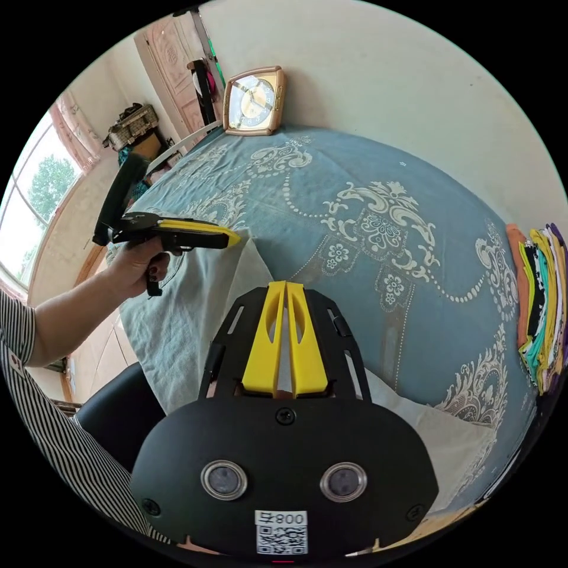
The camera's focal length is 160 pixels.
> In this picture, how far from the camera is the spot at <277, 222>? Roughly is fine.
Approx. 37 centimetres
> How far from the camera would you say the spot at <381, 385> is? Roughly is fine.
Approx. 20 centimetres
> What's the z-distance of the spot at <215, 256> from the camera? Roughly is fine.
Approx. 32 centimetres
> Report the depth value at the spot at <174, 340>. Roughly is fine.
Approx. 28 centimetres
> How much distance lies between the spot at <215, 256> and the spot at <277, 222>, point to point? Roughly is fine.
Approx. 16 centimetres
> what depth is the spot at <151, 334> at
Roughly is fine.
Approx. 28 centimetres
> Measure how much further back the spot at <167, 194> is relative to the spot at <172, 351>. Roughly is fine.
Approx. 28 centimetres
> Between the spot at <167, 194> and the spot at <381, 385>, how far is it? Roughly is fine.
Approx. 93 centimetres
